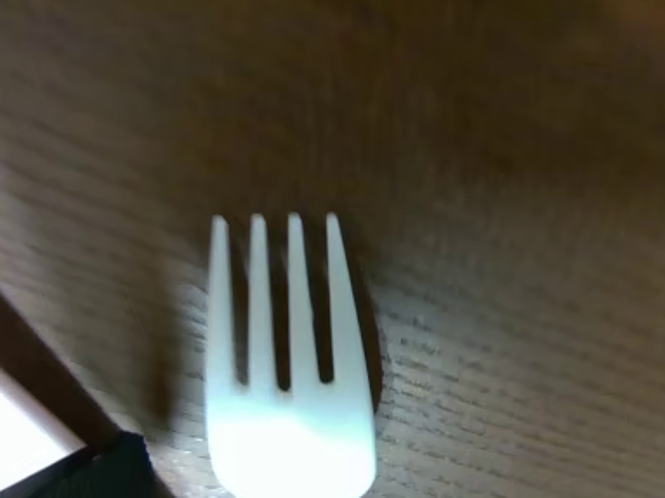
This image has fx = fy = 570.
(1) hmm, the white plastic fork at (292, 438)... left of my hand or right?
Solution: Left for the white plastic fork at (292, 438).
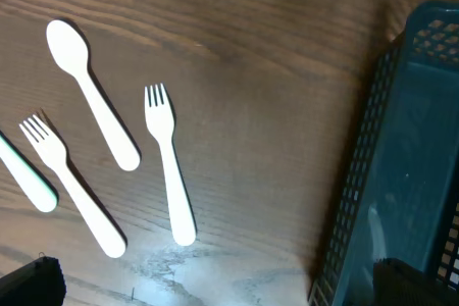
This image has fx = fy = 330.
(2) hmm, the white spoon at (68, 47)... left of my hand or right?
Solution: Left for the white spoon at (68, 47).
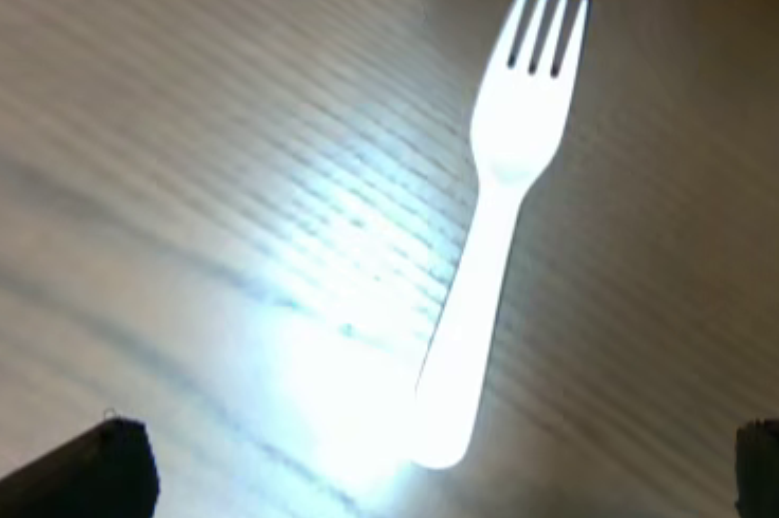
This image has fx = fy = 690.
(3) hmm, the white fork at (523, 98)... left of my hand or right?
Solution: Right for the white fork at (523, 98).
